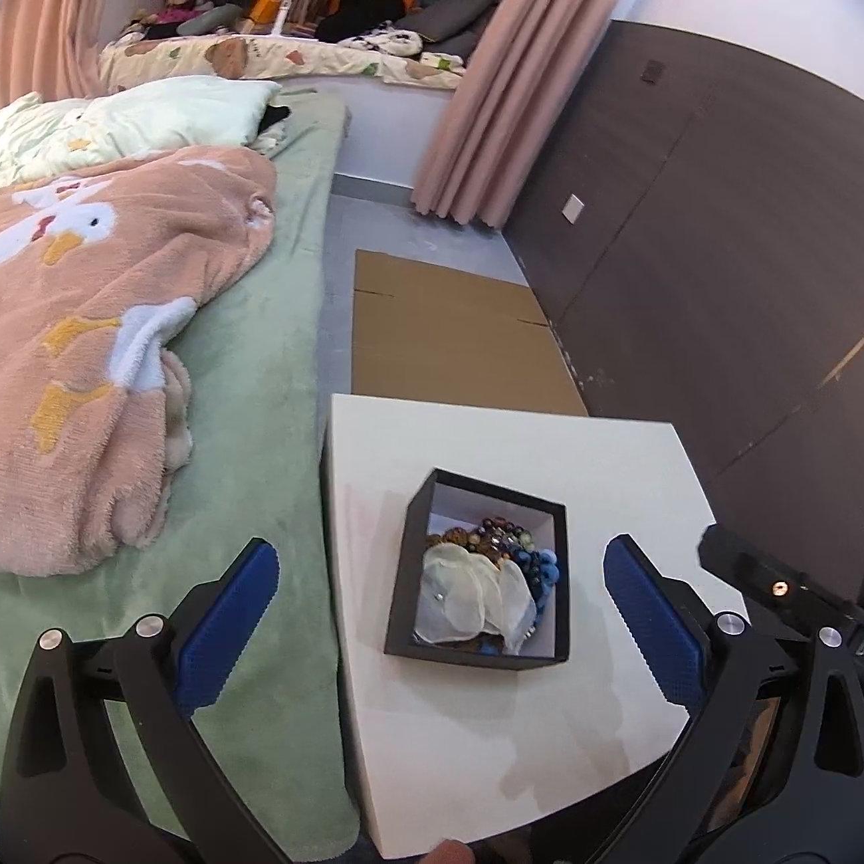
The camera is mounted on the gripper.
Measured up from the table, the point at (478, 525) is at twenty-eight millimetres.
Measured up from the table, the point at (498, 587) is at forty-five millimetres.
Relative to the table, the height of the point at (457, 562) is forty-two millimetres.
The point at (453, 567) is forty-one millimetres above the table.
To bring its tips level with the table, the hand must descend one hundred fifty-eight millimetres.
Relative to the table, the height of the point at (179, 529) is zero millimetres.
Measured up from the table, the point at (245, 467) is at zero millimetres.
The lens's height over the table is two hundred seventy-seven millimetres.
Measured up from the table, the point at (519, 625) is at forty-four millimetres.
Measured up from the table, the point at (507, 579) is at forty-six millimetres.
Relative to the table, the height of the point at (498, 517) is thirty-four millimetres.
